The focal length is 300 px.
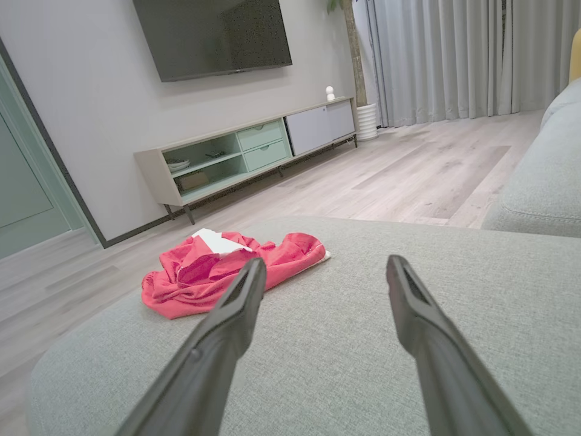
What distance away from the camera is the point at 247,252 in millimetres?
397

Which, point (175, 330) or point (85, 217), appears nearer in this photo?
point (175, 330)

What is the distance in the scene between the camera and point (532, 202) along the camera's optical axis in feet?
1.508

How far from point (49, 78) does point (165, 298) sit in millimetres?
1988

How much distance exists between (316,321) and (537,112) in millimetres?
3439

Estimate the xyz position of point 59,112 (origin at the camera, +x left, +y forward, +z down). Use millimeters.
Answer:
(1283, 1798, -584)

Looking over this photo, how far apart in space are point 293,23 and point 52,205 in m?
2.611

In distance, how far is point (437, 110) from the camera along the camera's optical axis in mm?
3387

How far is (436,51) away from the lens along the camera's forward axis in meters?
3.180

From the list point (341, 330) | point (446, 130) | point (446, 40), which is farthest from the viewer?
point (446, 40)

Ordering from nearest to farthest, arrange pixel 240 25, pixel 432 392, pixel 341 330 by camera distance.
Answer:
pixel 432 392
pixel 341 330
pixel 240 25

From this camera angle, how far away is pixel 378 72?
12.128 feet

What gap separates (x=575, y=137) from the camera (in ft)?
2.086

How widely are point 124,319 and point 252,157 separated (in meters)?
1.951

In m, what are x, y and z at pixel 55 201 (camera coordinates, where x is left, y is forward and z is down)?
(1.945, 2.646, -0.133)

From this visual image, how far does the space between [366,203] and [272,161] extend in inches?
40.76

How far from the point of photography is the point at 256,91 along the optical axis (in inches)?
103.75

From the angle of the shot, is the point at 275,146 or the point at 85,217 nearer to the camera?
the point at 85,217

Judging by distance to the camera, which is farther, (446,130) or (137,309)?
(446,130)

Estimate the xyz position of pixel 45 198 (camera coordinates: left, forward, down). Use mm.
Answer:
(2004, 2613, -156)

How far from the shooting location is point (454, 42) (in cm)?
303.4

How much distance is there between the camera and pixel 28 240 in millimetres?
2536

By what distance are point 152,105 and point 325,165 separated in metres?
1.372
